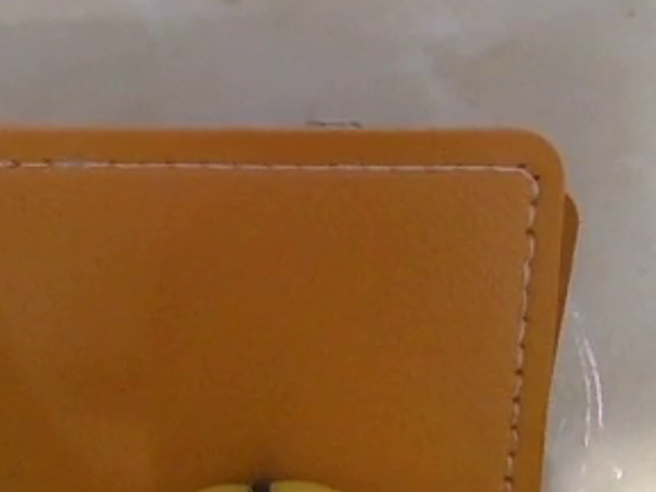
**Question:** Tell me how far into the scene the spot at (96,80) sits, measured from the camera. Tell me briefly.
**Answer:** Depth: 9.6 centimeters.

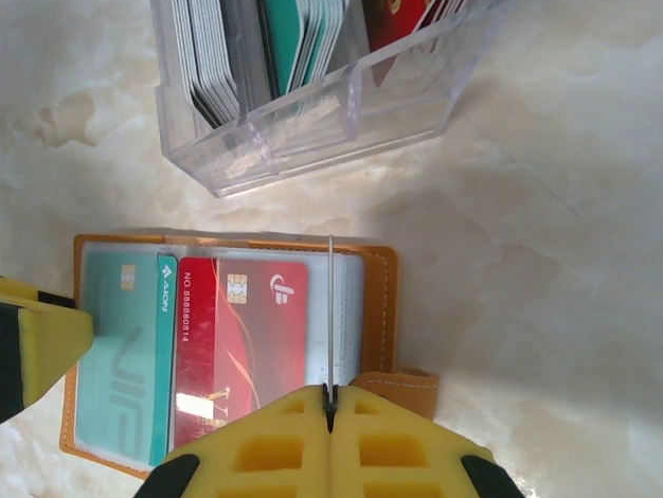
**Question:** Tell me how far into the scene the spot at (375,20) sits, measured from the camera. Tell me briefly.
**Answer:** Depth: 10.3 centimeters.

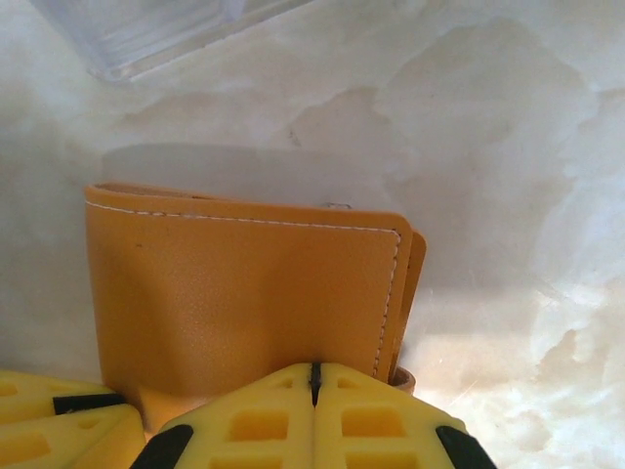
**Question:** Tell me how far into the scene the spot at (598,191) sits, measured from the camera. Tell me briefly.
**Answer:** Depth: 9.5 centimeters.

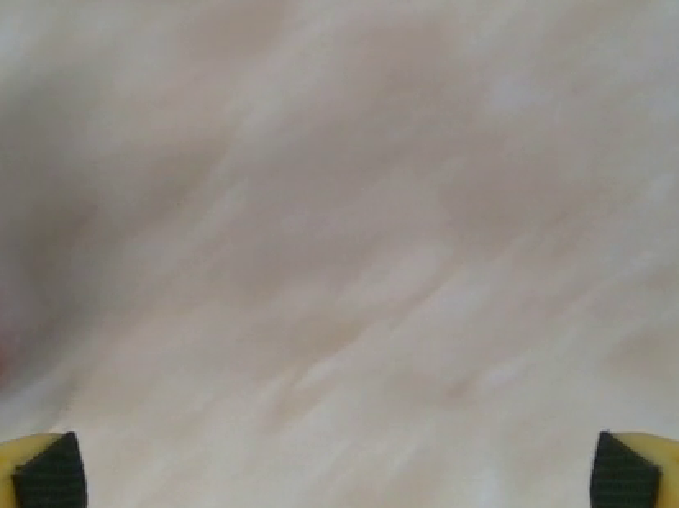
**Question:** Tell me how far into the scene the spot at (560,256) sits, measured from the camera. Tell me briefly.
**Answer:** Depth: 27.7 centimeters.

